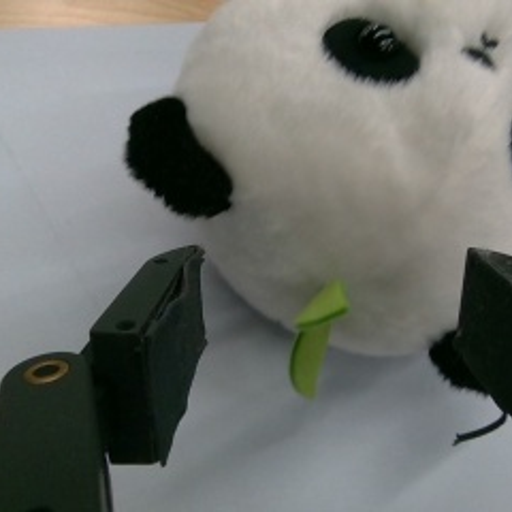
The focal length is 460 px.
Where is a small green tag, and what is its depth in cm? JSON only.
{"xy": [316, 329], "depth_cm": 13.5}
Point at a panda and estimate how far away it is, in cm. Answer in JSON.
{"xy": [395, 161], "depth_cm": 12.5}
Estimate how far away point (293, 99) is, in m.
0.123
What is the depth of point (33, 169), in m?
0.190
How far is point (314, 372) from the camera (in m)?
0.142
